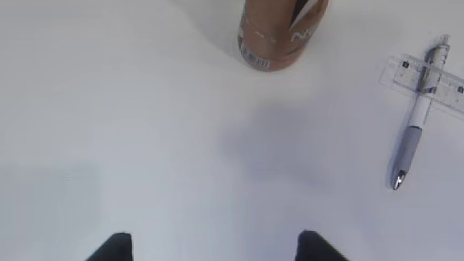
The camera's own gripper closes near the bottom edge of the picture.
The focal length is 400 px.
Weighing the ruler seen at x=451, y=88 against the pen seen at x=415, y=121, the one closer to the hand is the pen.
